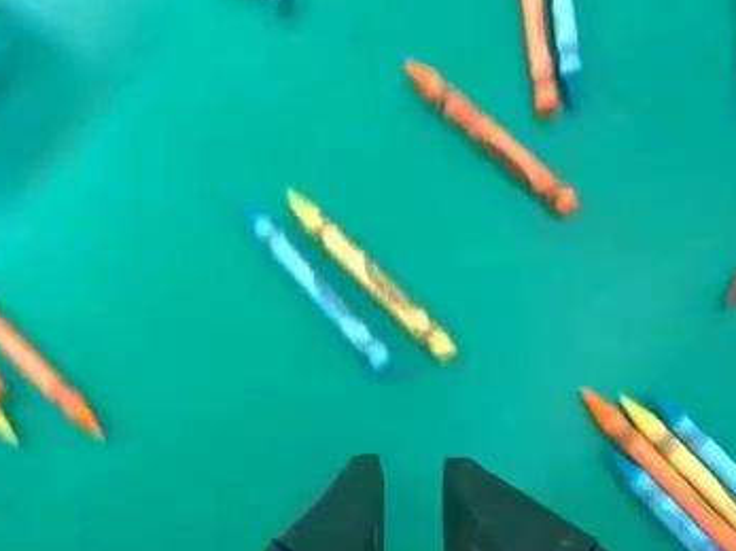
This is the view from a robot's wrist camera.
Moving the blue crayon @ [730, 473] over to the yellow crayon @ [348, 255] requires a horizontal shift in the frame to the left.
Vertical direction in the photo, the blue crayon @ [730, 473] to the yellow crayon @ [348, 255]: up.
